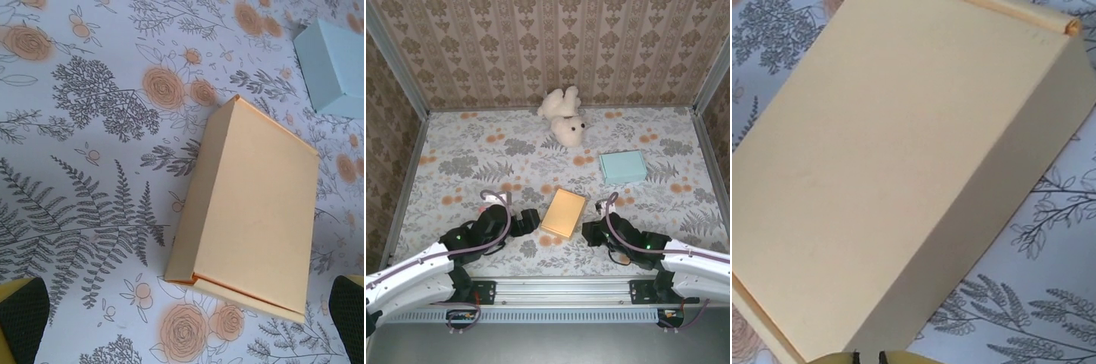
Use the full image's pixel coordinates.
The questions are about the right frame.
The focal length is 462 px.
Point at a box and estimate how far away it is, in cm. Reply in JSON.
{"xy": [896, 151], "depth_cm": 16.5}
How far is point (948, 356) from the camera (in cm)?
17.5
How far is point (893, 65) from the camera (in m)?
0.178
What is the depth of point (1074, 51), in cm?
15.1
